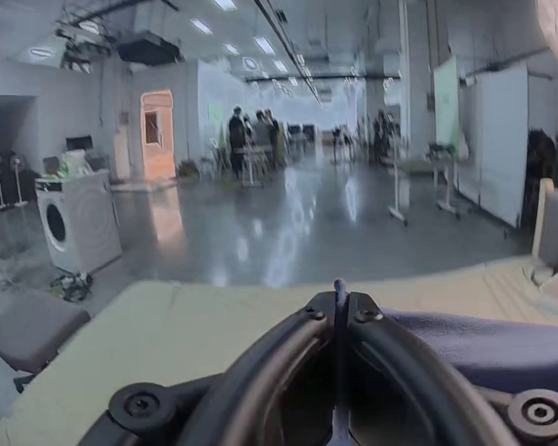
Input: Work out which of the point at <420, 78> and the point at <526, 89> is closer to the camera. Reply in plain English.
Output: Weighing the point at <420, 78> against the point at <526, 89> for camera distance, the nearer is the point at <526, 89>.
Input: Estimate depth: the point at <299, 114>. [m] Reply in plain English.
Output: The depth of the point at <299, 114> is 6.59 metres.
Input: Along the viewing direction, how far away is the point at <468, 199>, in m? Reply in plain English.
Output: Along the camera's viewing axis, the point at <468, 199> is 3.62 metres out.
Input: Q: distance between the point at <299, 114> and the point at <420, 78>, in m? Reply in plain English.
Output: The point at <299, 114> and the point at <420, 78> are 3.04 metres apart.
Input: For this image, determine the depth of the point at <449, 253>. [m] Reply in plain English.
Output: Looking through the camera, the point at <449, 253> is about 2.20 metres away.
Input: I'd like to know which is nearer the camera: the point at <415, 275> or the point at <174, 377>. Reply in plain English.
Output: Out of the point at <415, 275> and the point at <174, 377>, closest to the camera is the point at <174, 377>.
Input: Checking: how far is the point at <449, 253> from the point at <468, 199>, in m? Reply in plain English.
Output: The estimated distance from the point at <468, 199> to the point at <449, 253> is 2.07 metres.
